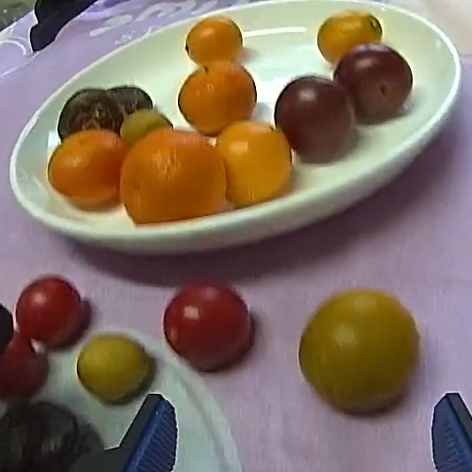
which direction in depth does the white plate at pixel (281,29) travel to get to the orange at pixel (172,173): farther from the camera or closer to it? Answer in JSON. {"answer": "closer"}
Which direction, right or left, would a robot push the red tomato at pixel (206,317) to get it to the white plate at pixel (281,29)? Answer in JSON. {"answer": "right"}
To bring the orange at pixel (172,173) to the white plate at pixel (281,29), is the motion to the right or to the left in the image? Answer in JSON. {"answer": "right"}
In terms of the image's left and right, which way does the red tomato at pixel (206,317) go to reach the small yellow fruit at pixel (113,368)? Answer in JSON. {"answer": "left"}
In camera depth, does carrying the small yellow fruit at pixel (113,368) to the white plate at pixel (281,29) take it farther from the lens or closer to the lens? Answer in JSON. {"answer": "farther"}
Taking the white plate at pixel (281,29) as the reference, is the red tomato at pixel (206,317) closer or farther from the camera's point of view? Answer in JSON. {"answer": "closer"}
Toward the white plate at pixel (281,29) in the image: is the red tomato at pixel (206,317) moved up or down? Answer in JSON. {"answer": "up"}
